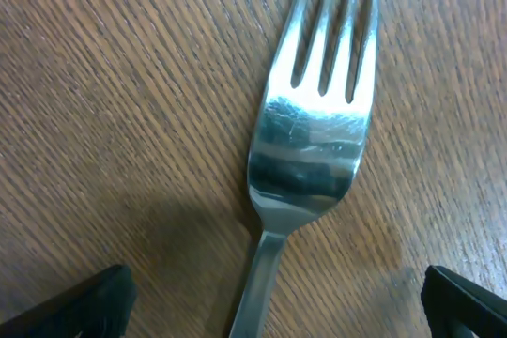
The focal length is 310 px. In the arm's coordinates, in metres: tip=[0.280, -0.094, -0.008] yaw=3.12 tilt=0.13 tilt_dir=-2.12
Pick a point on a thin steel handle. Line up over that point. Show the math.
Thin steel handle: pixel (250, 319)
Spot straight below the gripper: (271, 270)
Error right in the image: about -0.008 m
Error up in the image: about -0.019 m
Image right, in the arm's axes = (cos(yaw), sin(yaw)) = (cos(3.12), sin(3.12)) = (-1.000, 0.022)
Image up, in the arm's axes = (-sin(yaw), cos(yaw)) = (-0.022, -1.000)
Move = error right * image right + error up * image up = -0.008 * (-1.000, 0.022) + (-0.019) * (-0.022, -1.000) = (0.008, 0.019) m
Target = tip + move = (0.280, -0.094) + (0.008, 0.019) = (0.288, -0.075) m
Distance to move = sqrt(0.008^2 + 0.019^2) = 0.021 m
Already lined up (within 0.02 m)? 0.021 >= 0.02, so no
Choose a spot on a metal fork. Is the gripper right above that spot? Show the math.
Metal fork: pixel (308, 142)
Spot straight below the gripper: (271, 270)
Error right in the image: about 0.008 m
Error up in the image: about 0.046 m
Image right, in the arm's axes = (cos(yaw), sin(yaw)) = (cos(3.12), sin(3.12)) = (-1.000, 0.022)
Image up, in the arm's axes = (-sin(yaw), cos(yaw)) = (-0.022, -1.000)
Move = error right * image right + error up * image up = 0.008 * (-1.000, 0.022) + 0.046 * (-0.022, -1.000) = (-0.009, -0.046) m
Target = tip + move = (0.280, -0.094) + (-0.009, -0.046) = (0.271, -0.140) m
Distance to move = sqrt((-0.009)^2 + (-0.046)^2) = 0.047 m
Lined up (within 0.02 m)? 0.047 >= 0.02, so no
